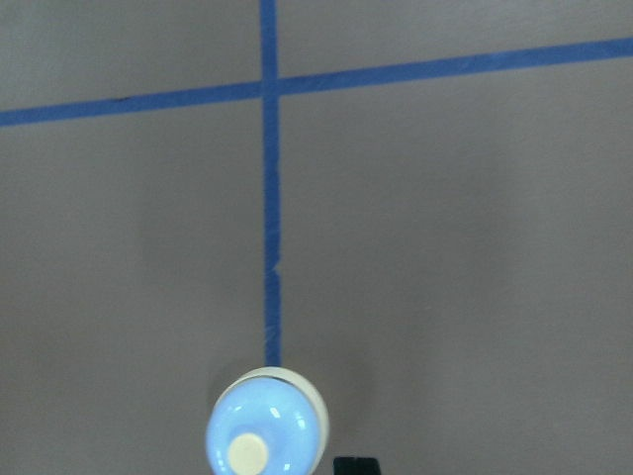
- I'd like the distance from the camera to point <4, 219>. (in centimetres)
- 31.6 centimetres
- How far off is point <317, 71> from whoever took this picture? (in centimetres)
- 27.8 centimetres
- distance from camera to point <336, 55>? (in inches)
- 10.9 inches
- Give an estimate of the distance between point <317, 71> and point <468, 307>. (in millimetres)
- 167 millimetres
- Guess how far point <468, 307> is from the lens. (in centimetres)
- 26.5 centimetres
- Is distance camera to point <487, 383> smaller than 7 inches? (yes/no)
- No
